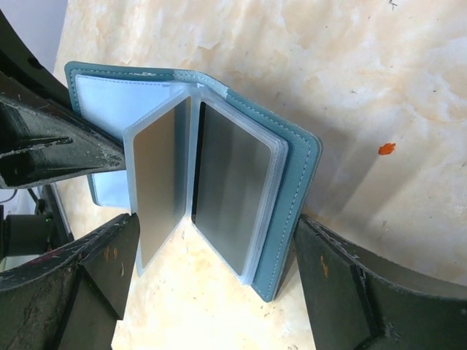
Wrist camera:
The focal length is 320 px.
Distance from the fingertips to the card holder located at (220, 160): 3.1 centimeters.
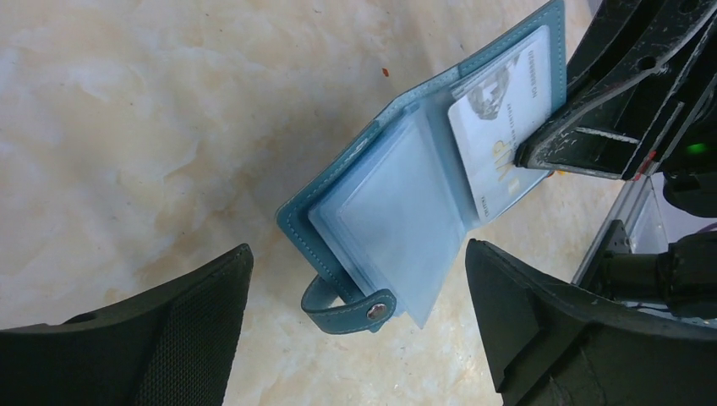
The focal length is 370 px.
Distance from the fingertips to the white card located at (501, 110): 9.0 centimeters.
